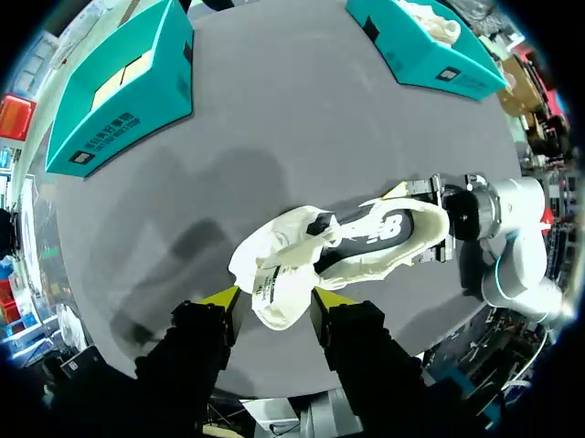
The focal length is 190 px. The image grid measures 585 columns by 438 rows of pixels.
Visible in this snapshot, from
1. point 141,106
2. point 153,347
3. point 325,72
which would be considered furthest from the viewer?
point 153,347

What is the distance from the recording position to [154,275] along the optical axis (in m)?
0.290

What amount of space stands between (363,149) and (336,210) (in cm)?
11.0

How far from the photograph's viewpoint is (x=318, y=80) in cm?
27.2

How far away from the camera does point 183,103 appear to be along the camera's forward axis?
0.246 metres

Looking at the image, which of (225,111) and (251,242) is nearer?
(251,242)

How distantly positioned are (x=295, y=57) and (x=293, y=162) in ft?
0.721

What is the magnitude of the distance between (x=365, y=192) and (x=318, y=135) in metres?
0.115

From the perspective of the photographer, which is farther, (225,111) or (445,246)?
(225,111)

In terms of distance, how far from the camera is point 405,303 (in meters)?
0.290

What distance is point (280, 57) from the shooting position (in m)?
0.268

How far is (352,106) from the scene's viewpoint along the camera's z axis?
0.274 metres

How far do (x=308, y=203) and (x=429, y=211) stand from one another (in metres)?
0.170

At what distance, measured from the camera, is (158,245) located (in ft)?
0.945

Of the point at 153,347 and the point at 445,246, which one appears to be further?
the point at 153,347

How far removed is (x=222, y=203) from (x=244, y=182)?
4.6cm

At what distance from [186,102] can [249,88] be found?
10.9 cm

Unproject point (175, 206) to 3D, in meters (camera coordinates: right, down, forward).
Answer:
(-0.182, -0.019, 0.285)

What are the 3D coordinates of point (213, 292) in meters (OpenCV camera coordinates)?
(-0.121, 0.124, 0.290)

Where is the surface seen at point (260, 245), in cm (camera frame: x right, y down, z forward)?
(-3.1, 3.5, 24.0)

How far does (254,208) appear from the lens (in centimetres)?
28.4

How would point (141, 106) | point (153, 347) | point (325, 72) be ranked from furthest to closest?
point (153, 347)
point (325, 72)
point (141, 106)

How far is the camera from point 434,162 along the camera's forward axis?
278 millimetres
